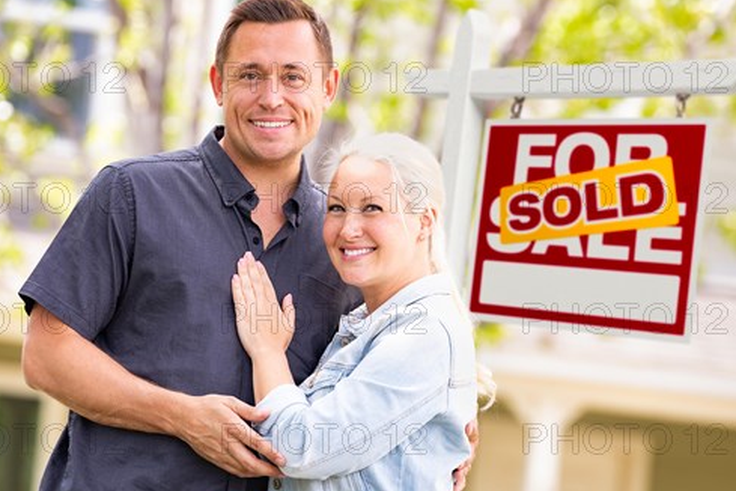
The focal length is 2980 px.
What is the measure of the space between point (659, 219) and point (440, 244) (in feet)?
2.15

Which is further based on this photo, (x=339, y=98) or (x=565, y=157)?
(x=339, y=98)

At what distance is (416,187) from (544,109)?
9.46 metres

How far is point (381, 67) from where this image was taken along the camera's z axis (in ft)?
48.7

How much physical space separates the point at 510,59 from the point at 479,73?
23.8ft

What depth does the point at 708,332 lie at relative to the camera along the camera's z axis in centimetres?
1739

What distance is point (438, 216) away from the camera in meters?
6.13

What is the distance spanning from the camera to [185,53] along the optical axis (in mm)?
14905

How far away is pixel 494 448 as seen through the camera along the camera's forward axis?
64.5 feet

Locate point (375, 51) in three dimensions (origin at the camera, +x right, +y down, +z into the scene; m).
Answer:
(0.04, -1.03, 15.79)

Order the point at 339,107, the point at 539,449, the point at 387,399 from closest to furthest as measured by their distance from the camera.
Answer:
the point at 387,399
the point at 339,107
the point at 539,449

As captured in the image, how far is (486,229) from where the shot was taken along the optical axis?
281 inches

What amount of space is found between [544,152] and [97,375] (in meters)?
1.50

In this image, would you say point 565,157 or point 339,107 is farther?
point 339,107

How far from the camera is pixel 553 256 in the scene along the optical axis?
6.91 m

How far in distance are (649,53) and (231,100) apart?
8.64m

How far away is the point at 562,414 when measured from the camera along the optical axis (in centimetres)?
1791

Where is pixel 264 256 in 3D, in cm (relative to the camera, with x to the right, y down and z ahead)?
(-22, 2, 634)

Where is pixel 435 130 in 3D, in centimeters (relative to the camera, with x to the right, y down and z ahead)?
(37, -63, 1634)

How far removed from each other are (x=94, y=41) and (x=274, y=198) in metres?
12.3

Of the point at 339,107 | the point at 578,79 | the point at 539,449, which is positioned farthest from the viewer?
the point at 539,449

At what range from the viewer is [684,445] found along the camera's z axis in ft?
62.9

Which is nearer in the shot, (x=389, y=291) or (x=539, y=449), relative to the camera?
(x=389, y=291)
